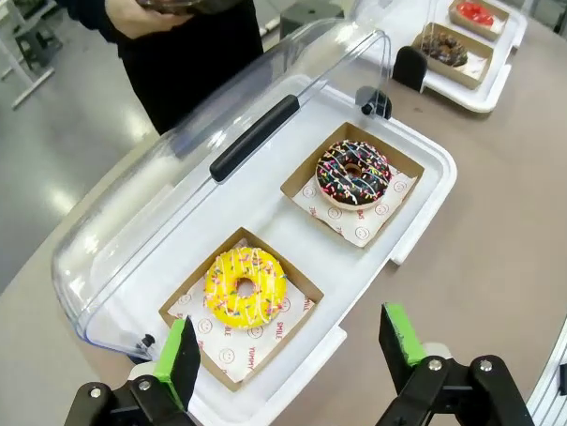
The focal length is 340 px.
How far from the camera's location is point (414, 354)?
0.327 ft

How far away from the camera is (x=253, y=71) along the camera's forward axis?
32.6cm

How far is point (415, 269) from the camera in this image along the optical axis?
39.0cm

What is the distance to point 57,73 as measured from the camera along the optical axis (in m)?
2.297

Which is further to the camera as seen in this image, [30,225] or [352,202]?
[30,225]

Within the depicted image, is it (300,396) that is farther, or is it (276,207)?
(276,207)

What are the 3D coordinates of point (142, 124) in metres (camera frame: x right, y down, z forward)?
(-0.839, -0.530, 1.863)

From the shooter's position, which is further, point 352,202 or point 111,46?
point 111,46

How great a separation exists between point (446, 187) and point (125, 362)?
471 millimetres

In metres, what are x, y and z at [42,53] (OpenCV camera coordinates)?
(-2.234, -1.483, 2.331)

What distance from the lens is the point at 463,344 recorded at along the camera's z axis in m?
0.342

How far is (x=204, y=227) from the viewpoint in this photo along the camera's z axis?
1.443ft

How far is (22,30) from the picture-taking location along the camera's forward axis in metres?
2.202

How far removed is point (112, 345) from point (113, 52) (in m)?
2.745

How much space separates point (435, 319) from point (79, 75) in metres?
2.873

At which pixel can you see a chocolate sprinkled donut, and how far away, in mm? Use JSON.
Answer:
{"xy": [353, 173], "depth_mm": 426}

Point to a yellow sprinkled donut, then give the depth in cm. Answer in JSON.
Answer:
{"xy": [246, 286], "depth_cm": 38.7}

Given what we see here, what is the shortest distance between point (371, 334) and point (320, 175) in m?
0.200

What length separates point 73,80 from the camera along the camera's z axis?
2.198 m

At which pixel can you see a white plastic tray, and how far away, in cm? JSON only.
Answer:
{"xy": [429, 176], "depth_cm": 42.6}
